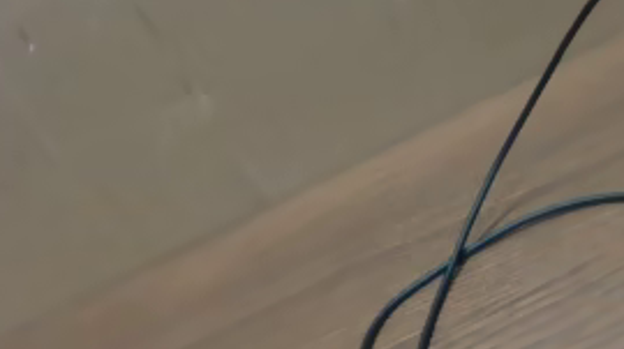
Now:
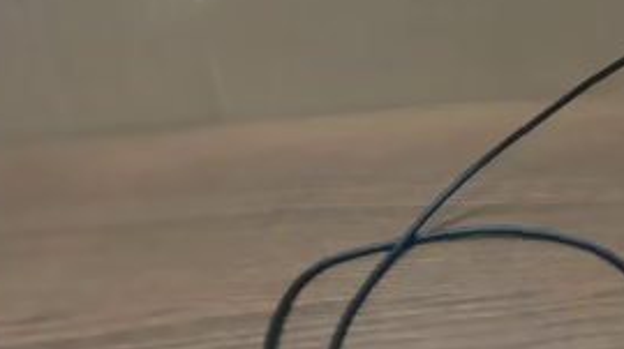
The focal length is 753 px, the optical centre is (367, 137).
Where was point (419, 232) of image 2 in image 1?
[467, 244]
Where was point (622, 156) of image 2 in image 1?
out of view
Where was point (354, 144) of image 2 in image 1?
[391, 180]
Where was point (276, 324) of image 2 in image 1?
out of view
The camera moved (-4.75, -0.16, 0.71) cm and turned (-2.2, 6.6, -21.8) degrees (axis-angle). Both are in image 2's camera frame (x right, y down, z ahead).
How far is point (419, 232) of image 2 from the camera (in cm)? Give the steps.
Same point in image 1: (467, 244)
Lens distortion: small
Corrected for the turn = (467, 244) rotated by (2.2, -6.6, 21.8) degrees = (341, 228)
Parallax in x = 341 − 419 = -78 px
Pixels from centre = 341 − 367 = -26 px
Depth = (focal length × move right − pixels from centre × move ahead) / parallax = (753 × (-4.75) − (-26) × 0.71) / (-78) = (-3576.75 − (-18.46)) / (-78) = -3558.29 / (-78) = 45.6 cm
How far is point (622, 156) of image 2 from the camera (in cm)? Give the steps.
Same point in image 1: out of view, so can't triangulate
Estimated depth ≈ 52.1 cm
